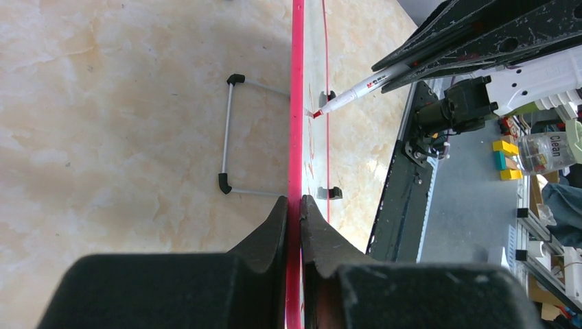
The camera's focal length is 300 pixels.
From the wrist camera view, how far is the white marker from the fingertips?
Roughly 0.119 m.
